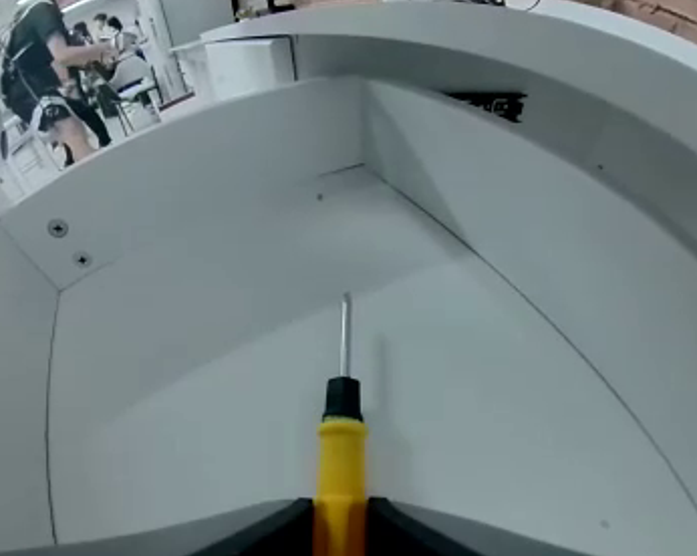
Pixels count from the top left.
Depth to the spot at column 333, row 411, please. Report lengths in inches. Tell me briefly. Somewhere near 4.2 inches.
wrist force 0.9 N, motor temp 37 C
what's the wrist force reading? 0.9 N
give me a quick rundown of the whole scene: The gripper is holding a yellow-handled screwdriver with its tip pointing away from the camera, over a white drawer-like compartment. The compartment looks empty, with two screw heads on its left side. People are visible in a bright room at the top left.
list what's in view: screwdriver, black gripper jaws, white drawer, screws, people in background
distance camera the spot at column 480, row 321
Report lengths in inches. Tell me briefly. Somewhere near 6.1 inches.
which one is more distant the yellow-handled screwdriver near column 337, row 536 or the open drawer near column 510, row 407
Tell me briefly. Farther: the open drawer
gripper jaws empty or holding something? holding something
